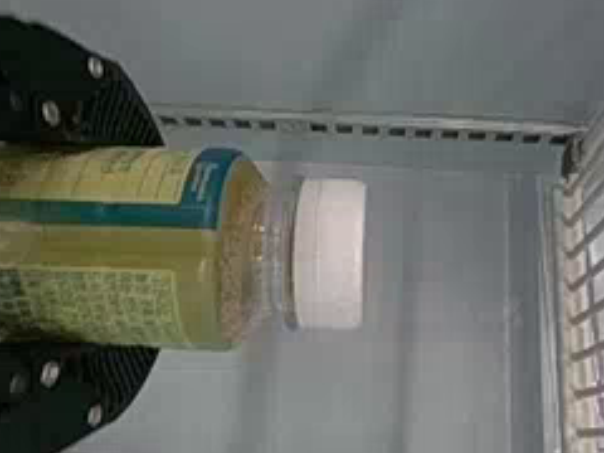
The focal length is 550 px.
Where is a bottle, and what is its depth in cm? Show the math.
Pixel: (111, 245)
Edges: (124, 149), (124, 343)
Size in the image = 343 - 149 = 194 px
True size ≈ 5.2 cm
Distance from the camera = focal length × true size / size in the image = 550 × 5.2 / 194 = 14.7 cm
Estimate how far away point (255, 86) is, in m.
0.274
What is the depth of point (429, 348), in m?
0.289
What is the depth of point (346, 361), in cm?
29.0
